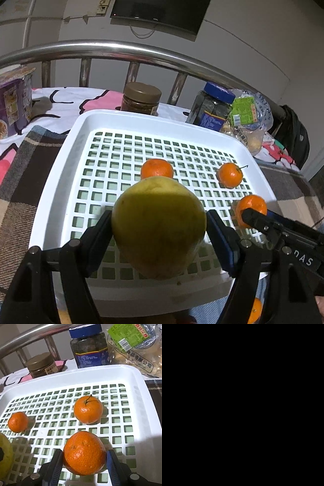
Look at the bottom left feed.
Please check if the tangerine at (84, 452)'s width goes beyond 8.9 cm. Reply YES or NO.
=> NO
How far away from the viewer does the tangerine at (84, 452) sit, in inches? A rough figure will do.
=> I'd say 4 in.
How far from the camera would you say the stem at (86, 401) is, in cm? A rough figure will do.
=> It's roughly 16 cm from the lens.
